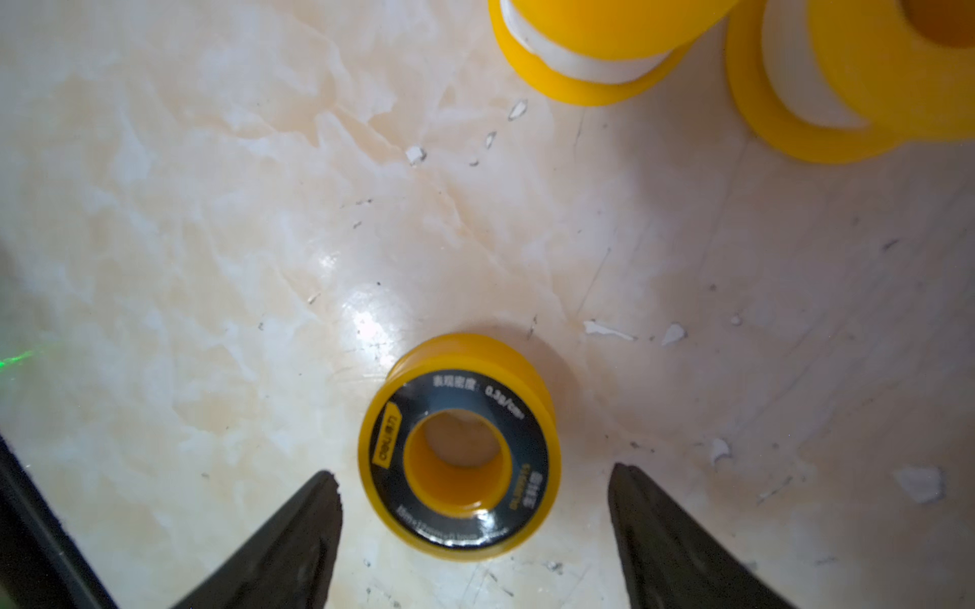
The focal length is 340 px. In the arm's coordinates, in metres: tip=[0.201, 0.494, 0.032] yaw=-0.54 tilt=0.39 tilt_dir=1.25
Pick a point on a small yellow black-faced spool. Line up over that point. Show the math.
Small yellow black-faced spool: pixel (462, 512)
Where the gripper would land: (480, 490)
Offset right in the image ≈ -0.005 m
Offset up in the image ≈ -0.004 m
Image right, in the arm's axes = (cos(yaw), sin(yaw)) = (cos(-0.54), sin(-0.54)) = (0.858, -0.514)
Image up, in the arm's axes = (-sin(yaw), cos(yaw)) = (0.514, 0.858)
Move = offset right × image right + offset up × image up = -0.005 × (0.858, -0.514) + (-0.004) × (0.514, 0.858) = (-0.006, -0.001) m
Target = tip + move = (0.201, 0.494) + (-0.006, -0.001) = (0.195, 0.493) m
Length of the move = √((-0.006)² + (-0.001)²) = 0.006 m
Lined up to begin with (within 0.02 m)? 0.006 < 0.02, so yes
